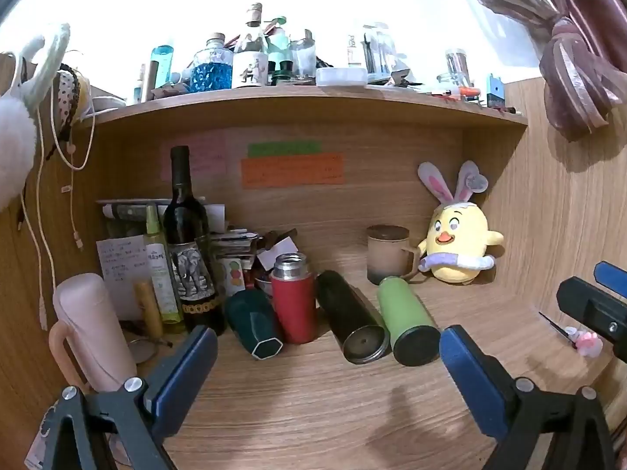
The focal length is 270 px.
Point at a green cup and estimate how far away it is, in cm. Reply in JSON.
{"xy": [410, 328], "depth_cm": 31.0}
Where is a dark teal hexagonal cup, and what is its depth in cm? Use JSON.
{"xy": [255, 325], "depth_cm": 34.6}
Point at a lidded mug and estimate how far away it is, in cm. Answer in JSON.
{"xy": [388, 253], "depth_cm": 53.2}
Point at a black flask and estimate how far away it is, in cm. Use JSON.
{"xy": [351, 323], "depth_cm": 33.9}
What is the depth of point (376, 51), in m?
0.437
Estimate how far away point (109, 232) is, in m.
0.360
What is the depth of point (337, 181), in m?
0.557
